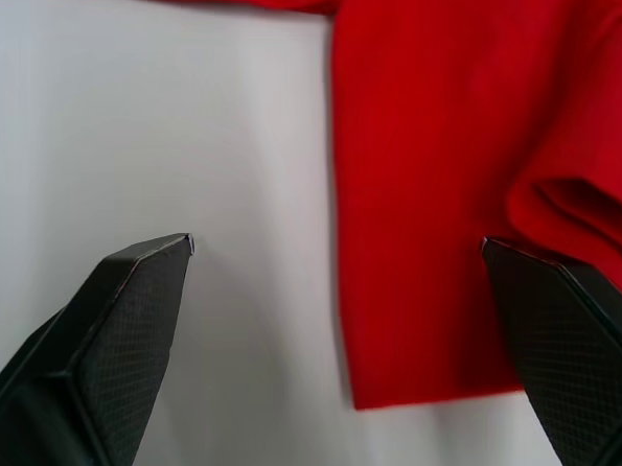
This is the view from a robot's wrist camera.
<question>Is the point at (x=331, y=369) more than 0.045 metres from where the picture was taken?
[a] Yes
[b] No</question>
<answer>a</answer>
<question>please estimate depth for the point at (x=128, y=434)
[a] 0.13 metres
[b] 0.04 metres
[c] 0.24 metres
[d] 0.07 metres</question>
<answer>d</answer>
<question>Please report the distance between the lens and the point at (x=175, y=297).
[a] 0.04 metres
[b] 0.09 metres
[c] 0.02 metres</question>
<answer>b</answer>
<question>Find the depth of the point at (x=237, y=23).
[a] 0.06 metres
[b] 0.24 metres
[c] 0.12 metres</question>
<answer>c</answer>
